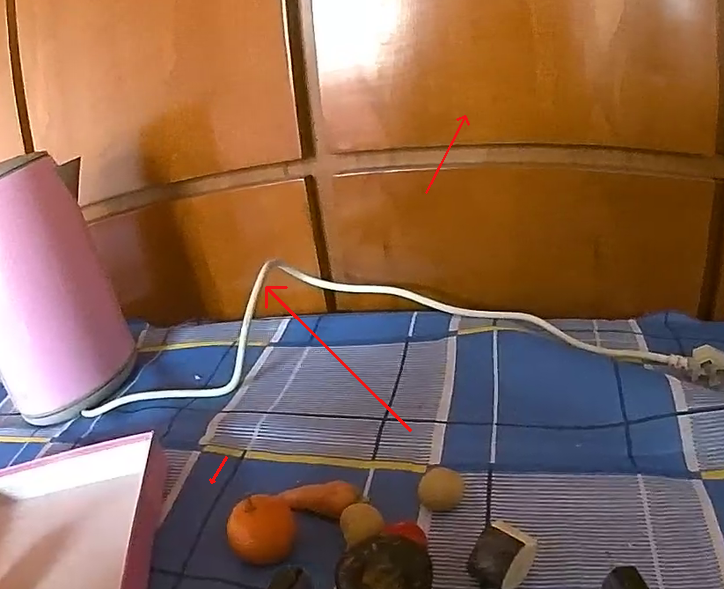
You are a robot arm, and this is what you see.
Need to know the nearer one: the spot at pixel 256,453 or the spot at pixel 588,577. the spot at pixel 588,577
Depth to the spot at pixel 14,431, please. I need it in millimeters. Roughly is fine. 454 mm
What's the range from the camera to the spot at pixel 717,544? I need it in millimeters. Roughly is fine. 224 mm
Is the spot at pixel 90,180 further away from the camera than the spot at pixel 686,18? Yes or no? yes
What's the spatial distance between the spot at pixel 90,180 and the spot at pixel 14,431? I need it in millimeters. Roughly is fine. 290 mm
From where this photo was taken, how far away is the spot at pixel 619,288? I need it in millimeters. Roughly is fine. 481 mm
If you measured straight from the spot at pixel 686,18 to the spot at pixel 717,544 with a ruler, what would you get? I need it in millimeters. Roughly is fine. 425 mm
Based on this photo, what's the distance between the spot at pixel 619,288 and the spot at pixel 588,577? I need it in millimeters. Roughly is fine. 326 mm
